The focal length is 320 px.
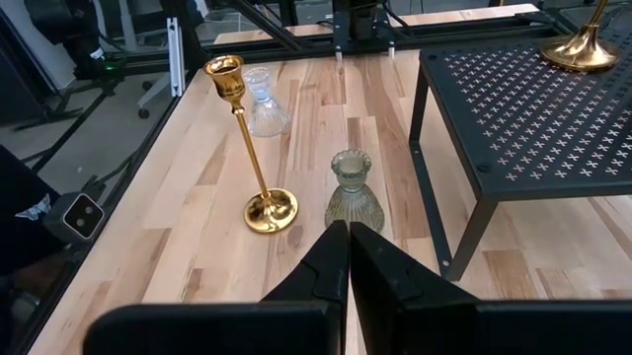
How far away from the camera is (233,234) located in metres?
0.381

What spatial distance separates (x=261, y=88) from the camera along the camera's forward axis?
47.1 cm

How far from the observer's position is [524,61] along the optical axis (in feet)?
1.046

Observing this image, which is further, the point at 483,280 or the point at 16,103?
the point at 16,103

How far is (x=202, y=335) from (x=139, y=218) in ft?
1.440

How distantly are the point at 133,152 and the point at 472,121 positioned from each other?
49.8 centimetres

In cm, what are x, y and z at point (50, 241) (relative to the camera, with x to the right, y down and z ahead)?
(-32.6, 7.4, 38.2)

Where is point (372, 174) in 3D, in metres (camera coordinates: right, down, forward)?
(0.068, -0.007, 0.422)

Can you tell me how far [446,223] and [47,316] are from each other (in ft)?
1.436

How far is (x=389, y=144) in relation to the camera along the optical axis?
1.504 ft

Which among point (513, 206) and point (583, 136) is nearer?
point (583, 136)

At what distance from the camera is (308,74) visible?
2.037 ft

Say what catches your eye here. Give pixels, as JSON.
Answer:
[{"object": "ribbed glass holder", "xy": [353, 192]}]

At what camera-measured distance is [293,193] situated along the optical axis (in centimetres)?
41.5

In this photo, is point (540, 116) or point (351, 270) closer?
point (351, 270)

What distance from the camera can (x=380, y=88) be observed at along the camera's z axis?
561 millimetres

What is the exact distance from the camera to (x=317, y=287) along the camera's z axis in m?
0.062

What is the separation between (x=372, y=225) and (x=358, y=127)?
19.4 cm
